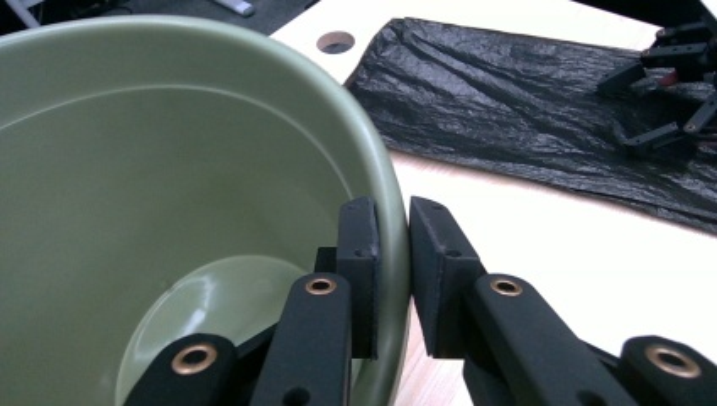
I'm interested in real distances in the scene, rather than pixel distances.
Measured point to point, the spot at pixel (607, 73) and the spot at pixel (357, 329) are 42 centimetres apart.
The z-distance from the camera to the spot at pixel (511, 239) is 31 centimetres.
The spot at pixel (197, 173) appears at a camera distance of 22 centimetres.
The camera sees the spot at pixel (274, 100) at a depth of 17 centimetres.
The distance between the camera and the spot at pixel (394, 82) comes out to 42 centimetres.
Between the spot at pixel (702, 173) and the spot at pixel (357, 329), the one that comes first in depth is the spot at pixel (357, 329).
